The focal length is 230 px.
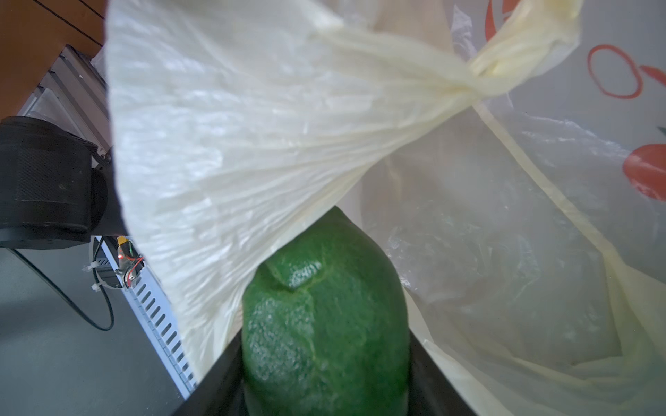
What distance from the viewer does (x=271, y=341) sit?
6.6 cm

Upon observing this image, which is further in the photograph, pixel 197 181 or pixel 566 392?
pixel 566 392

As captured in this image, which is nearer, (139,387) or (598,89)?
(598,89)

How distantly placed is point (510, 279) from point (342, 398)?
197 millimetres

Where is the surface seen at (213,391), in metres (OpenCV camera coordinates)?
(-0.030, 0.047, 0.062)

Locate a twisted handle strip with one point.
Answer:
[479, 82]

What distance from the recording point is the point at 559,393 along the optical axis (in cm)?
17.5

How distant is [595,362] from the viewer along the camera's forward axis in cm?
17.2

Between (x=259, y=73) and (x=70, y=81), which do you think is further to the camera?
(x=70, y=81)

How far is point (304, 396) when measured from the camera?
0.203 feet

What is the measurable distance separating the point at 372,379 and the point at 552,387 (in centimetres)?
21.3

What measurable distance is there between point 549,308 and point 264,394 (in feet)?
0.74

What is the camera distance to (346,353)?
0.06m

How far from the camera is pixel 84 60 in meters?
0.36

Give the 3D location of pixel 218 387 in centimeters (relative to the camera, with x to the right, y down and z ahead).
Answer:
(-2.9, 4.7, 6.3)

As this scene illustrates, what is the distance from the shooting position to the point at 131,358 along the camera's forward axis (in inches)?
10.43

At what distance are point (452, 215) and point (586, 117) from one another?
12.9 centimetres

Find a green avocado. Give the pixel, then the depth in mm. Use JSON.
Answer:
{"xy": [324, 324], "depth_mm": 64}

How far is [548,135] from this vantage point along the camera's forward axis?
0.20 metres
